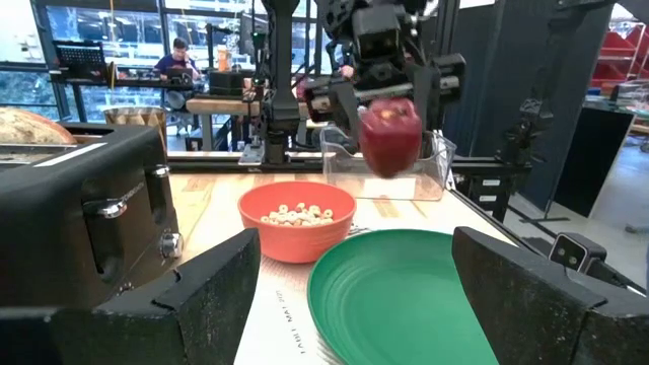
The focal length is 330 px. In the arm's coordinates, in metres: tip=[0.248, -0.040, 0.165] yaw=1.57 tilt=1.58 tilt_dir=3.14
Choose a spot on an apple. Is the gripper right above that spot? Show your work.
Apple: pixel (390, 137)
Going straight down, the gripper lands: below the picture
Gap right in the picture ≈ 0.043 m
Gap up in the picture ≈ 0.178 m
Picture right, in the arm's axes = (cos(yaw), sin(yaw)) = (cos(1.57), sin(1.57)) = (0.001, 1.000)
Picture up, in the arm's axes = (-sin(yaw), cos(yaw)) = (-1.000, 0.001)
Move = gap right × picture right + gap up × picture up = 0.043 × (0.001, 1.000) + 0.178 × (-1.000, 0.001) = (-0.178, 0.043) m
New position = tip + move = (0.248, -0.040) + (-0.178, 0.043) = (0.070, 0.003) m
Distance to move = √((-0.178)² + 0.043²) = 0.183 m
Lined up (within 0.02 m)? 0.183 ≥ 0.02, so no
